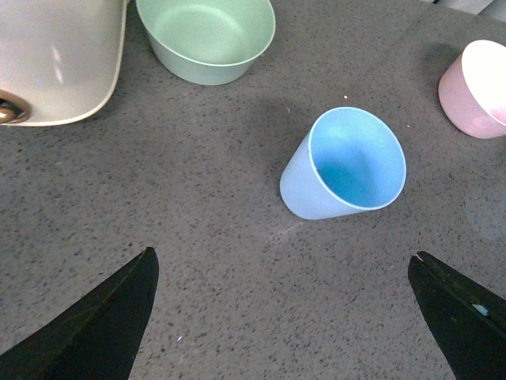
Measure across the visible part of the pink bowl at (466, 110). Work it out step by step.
Real span ~ 10.9 cm
Opposite edges: (472, 42), (472, 135)
Span in pixels = 135 - 42 = 93 px
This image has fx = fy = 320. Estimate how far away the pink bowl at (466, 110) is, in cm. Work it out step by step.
Distance from the camera = focal length * real span / span in pixels = 320 * 10.9 / 93 = 37.5 cm
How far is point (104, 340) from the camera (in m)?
0.071
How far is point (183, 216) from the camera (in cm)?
25.2
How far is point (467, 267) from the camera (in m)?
0.317
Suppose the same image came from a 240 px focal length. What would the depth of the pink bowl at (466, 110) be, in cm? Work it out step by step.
Distance from the camera = focal length * real span / span in pixels = 240 * 10.9 / 93 = 28.1 cm
